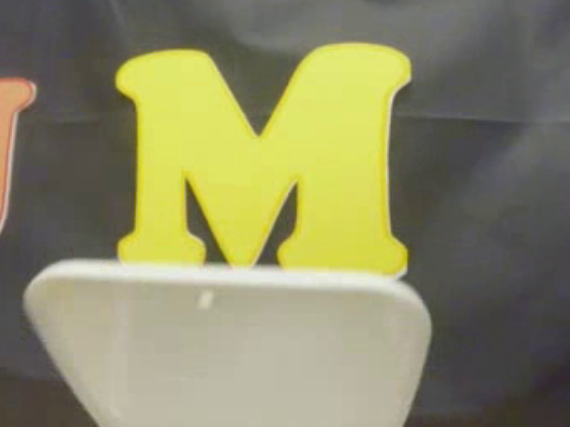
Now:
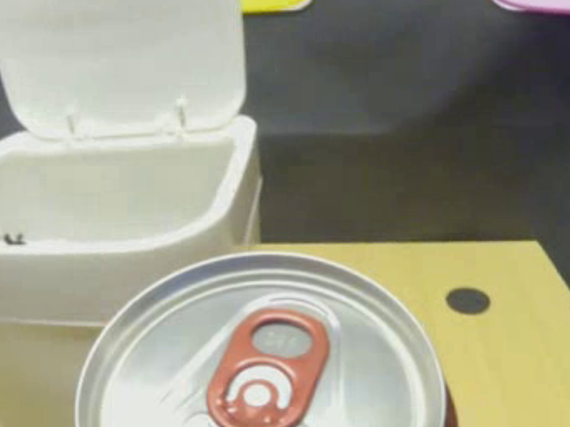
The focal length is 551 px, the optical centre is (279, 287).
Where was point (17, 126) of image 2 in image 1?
[63, 362]
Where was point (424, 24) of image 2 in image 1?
[522, 296]
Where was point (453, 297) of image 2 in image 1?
out of view
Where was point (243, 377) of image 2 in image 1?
out of view
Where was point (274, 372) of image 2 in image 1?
out of view
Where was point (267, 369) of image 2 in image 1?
out of view
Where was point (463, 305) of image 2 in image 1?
out of view
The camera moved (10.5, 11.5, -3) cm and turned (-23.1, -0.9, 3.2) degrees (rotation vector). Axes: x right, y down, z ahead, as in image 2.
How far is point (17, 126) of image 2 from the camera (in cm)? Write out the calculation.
In image 1: (63, 362)
Lens distortion: too large to triangulate
Depth by eye: about 68.5 cm
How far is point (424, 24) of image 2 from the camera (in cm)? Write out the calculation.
In image 1: (522, 296)
Lens distortion: too large to triangulate
Depth by eye: about 54.7 cm
